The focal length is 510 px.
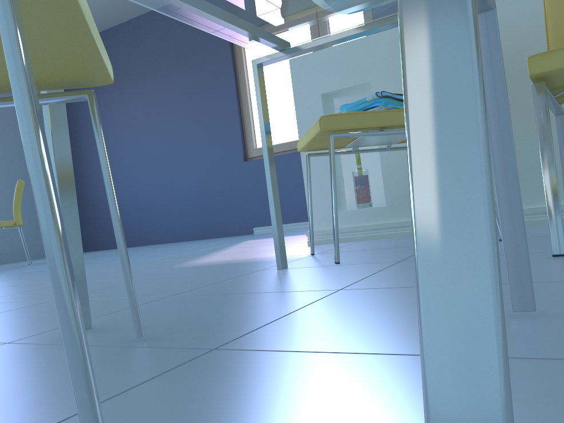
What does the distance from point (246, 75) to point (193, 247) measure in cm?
213

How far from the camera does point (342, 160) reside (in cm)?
235

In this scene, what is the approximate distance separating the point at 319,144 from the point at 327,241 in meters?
0.67

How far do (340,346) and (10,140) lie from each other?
592cm

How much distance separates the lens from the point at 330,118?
128 centimetres

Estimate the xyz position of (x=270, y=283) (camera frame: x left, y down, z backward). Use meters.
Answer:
(0.02, 0.15, -1.06)

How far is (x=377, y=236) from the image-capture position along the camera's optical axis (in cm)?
199

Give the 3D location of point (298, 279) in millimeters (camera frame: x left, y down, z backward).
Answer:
(-35, 145, -1078)

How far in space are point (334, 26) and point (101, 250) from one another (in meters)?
5.36

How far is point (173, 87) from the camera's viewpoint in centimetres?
533

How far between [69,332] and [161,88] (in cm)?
543

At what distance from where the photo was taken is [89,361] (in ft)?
1.02

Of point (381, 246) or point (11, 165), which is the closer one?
point (381, 246)

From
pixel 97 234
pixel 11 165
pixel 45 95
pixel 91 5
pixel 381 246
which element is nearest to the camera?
pixel 45 95

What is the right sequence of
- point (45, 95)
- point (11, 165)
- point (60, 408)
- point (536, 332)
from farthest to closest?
point (11, 165) → point (45, 95) → point (536, 332) → point (60, 408)

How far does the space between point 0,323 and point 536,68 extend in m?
1.11

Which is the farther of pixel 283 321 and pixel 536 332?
pixel 283 321

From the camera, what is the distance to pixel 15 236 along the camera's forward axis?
5.45 m

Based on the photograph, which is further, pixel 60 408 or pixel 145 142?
pixel 145 142

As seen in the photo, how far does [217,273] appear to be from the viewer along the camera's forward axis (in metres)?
1.42

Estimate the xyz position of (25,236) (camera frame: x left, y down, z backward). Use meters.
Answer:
(2.80, 0.27, -5.55)

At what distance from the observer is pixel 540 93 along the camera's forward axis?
95 centimetres

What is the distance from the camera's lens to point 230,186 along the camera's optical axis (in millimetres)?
5034
